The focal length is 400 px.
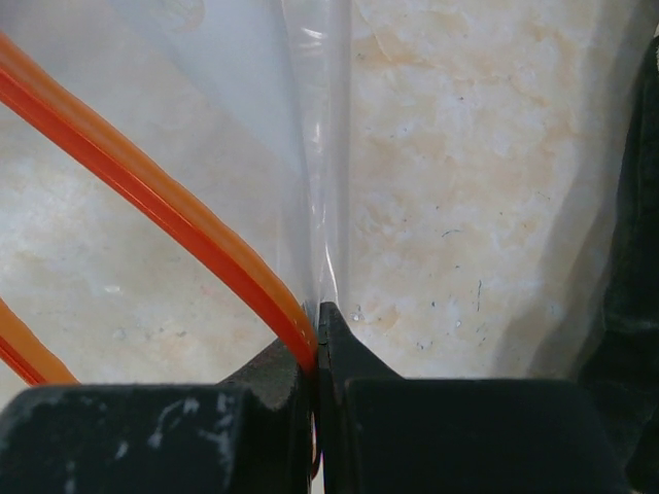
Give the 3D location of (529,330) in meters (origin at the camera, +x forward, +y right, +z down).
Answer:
(0.327, 0.164, 0.066)

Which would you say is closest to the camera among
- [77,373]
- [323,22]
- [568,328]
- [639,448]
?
[639,448]

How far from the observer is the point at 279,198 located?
0.300 m

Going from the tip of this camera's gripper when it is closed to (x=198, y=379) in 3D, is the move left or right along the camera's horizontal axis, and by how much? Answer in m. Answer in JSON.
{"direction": "left", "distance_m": 0.091}

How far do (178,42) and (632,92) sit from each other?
0.375 meters

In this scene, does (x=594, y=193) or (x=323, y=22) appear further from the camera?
(x=594, y=193)

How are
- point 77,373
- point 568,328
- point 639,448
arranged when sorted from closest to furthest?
1. point 639,448
2. point 77,373
3. point 568,328

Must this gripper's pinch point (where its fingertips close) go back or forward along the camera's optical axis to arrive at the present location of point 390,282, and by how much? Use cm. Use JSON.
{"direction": "forward", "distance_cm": 16.3}

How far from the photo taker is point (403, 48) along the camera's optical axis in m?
0.316

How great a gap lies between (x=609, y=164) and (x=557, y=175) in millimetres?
50

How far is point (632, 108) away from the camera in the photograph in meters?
0.343

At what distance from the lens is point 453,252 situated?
0.319 metres

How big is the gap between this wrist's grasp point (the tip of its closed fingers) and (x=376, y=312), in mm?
168

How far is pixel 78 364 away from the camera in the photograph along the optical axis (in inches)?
11.03

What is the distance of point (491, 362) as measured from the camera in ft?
1.059

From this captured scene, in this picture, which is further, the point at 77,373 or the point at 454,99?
the point at 454,99

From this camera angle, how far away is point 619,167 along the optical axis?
13.40 inches

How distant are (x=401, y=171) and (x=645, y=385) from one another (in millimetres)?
210

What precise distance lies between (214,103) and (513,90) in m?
0.238

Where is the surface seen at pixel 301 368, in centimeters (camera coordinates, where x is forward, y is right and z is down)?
(8.6, -0.6, 2.5)

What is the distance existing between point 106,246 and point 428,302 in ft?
0.793

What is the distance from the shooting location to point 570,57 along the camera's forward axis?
33.5cm

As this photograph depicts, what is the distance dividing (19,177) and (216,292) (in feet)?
0.515

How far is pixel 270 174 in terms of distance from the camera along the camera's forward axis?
0.300 meters

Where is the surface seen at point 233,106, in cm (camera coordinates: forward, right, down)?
(29.6, -7.1, -10.6)

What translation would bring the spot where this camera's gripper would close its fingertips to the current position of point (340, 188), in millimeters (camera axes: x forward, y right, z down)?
(156, 12, -67)

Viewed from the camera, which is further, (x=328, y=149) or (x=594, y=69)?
(x=594, y=69)
